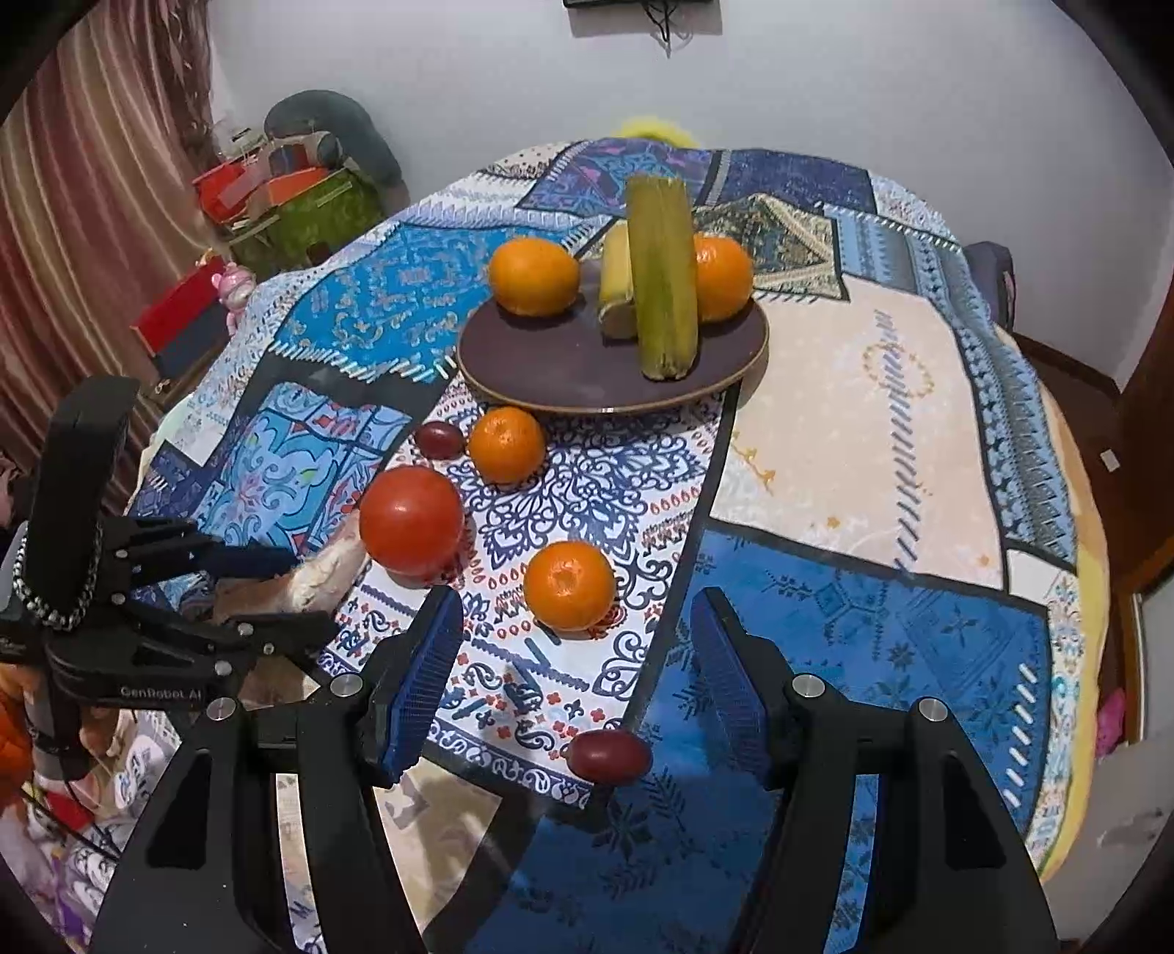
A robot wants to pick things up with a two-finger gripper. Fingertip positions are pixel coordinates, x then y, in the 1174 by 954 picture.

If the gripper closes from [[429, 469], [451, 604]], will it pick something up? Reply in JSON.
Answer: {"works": true}

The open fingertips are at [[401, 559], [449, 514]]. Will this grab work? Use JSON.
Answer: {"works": false, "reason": "too_narrow"}

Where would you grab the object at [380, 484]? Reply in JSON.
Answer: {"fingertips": [[369, 585], [481, 488]]}

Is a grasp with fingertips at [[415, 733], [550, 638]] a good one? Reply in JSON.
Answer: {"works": false, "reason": "misses"}

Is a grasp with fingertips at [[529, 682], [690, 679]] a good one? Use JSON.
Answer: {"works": false, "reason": "misses"}

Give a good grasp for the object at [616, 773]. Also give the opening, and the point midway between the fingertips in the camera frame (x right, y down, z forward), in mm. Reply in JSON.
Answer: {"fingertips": [[608, 812], [609, 702]], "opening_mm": 42, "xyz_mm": [12, 94, 138]}

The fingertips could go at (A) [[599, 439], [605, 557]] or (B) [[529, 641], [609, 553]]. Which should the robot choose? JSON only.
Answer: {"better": "B", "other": "finger_hits_object"}

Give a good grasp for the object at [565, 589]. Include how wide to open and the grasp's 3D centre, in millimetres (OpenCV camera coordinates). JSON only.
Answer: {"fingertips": [[497, 600], [638, 589]], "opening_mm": 56, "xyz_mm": [-2, 42, 174]}

